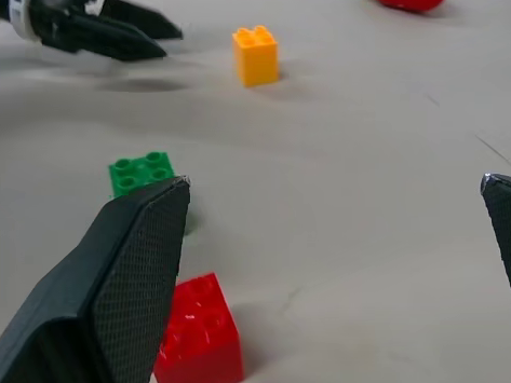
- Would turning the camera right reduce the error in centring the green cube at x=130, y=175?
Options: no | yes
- no
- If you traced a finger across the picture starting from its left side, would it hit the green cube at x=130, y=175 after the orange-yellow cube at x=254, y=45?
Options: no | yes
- no
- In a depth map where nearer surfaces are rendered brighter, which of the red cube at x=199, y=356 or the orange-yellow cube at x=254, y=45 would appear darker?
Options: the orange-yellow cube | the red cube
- the orange-yellow cube
